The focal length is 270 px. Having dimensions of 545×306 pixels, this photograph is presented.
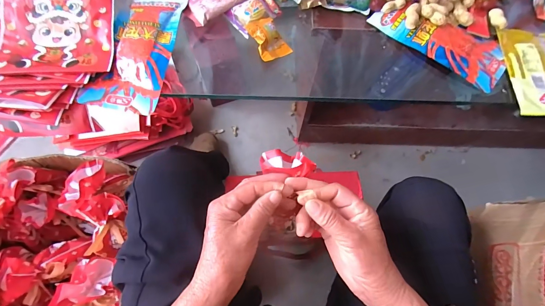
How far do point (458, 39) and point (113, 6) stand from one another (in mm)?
488

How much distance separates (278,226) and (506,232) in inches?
14.64

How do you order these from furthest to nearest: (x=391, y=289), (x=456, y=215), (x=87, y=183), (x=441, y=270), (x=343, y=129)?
1. (x=343, y=129)
2. (x=87, y=183)
3. (x=456, y=215)
4. (x=441, y=270)
5. (x=391, y=289)

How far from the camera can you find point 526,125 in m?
0.679

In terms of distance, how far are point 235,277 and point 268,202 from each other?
0.079m

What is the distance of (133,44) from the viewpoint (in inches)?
14.10

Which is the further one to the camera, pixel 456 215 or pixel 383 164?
pixel 383 164

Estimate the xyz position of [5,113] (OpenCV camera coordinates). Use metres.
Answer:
(-0.338, -0.050, 0.337)

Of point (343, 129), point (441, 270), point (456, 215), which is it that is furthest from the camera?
point (343, 129)

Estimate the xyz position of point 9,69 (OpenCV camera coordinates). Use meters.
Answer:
(-0.331, -0.105, 0.335)

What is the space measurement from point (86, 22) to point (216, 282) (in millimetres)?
384

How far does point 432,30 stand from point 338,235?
324 millimetres

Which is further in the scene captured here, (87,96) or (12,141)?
(12,141)

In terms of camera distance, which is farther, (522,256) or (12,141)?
(12,141)

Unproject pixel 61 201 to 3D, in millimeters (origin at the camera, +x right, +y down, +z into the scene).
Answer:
(-344, 79, 435)

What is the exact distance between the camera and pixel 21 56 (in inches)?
13.71

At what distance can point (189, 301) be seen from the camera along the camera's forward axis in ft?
0.774

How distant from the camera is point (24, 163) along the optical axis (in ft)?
1.607

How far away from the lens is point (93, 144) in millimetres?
770

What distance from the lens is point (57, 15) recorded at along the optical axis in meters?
0.368

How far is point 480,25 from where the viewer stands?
0.396 m

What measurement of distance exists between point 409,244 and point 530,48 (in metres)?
0.323

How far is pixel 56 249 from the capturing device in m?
0.511
